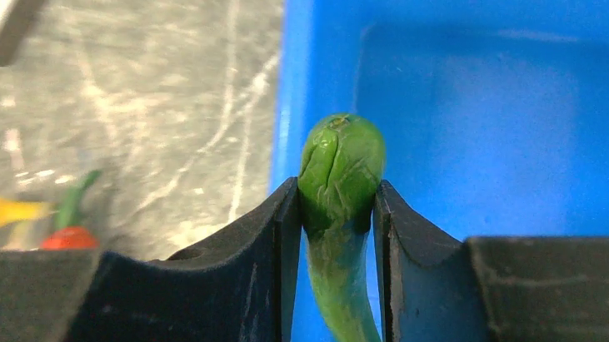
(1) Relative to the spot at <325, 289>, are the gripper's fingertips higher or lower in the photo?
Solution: higher
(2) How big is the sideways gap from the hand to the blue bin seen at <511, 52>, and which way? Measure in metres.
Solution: 0.14 to the right
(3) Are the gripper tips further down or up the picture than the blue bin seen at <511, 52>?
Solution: down
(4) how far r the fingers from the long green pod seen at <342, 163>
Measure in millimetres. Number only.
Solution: 27
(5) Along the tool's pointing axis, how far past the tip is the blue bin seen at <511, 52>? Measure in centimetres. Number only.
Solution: 17
